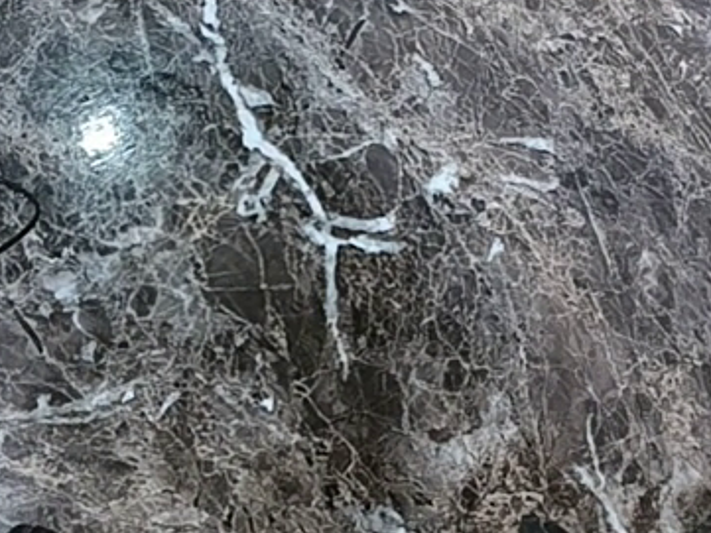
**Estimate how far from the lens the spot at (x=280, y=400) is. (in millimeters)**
About 212 mm.

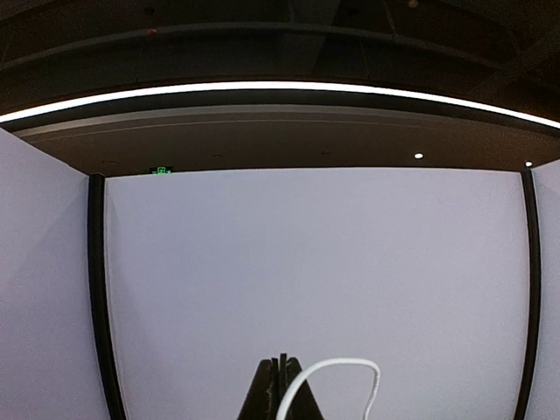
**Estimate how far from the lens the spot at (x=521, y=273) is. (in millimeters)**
About 684 mm.

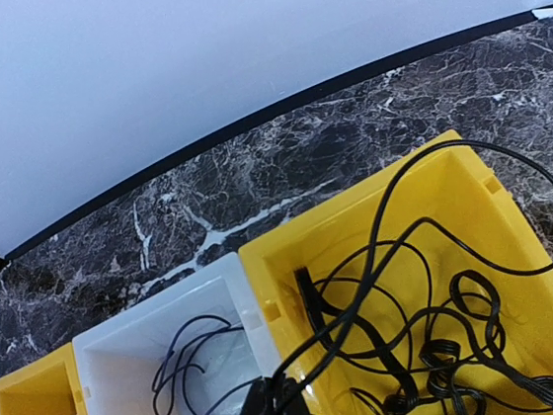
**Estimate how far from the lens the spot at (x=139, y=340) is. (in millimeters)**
About 175 mm.

